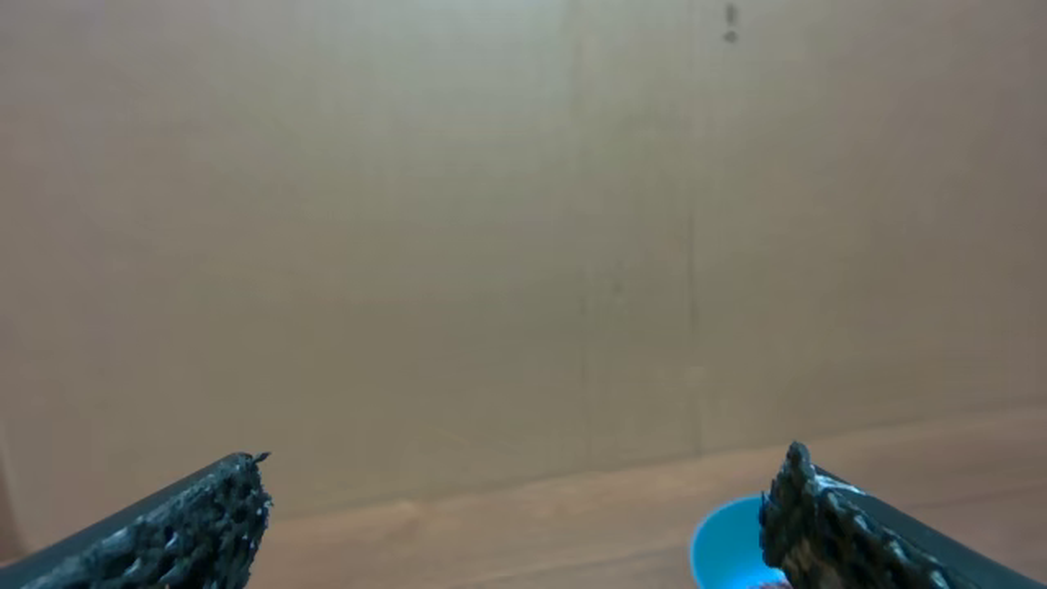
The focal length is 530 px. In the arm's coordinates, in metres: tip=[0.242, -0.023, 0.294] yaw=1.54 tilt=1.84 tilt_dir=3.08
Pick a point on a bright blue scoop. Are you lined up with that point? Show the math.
Bright blue scoop: at (732, 539)
Spot straight below the gripper: below the image
Gap right in the image ≈ 0.150 m
Gap up in the image ≈ 0.287 m
Image right, in the arm's axes = (cos(yaw), sin(yaw)) = (cos(1.54), sin(1.54)) = (0.031, 1.000)
Image up, in the arm's axes = (-sin(yaw), cos(yaw)) = (-1.000, 0.031)
Move = gap right × image right + gap up × image up = 0.150 × (0.031, 1.000) + 0.287 × (-1.000, 0.031) = (-0.282, 0.159) m
Goal = tip + move = (0.242, -0.023) + (-0.282, 0.159) = (-0.040, 0.136) m
Length of the move = √((-0.282)² + 0.159²) = 0.324 m
Lined up (within 0.02 m)? 0.324 ≥ 0.02, so no
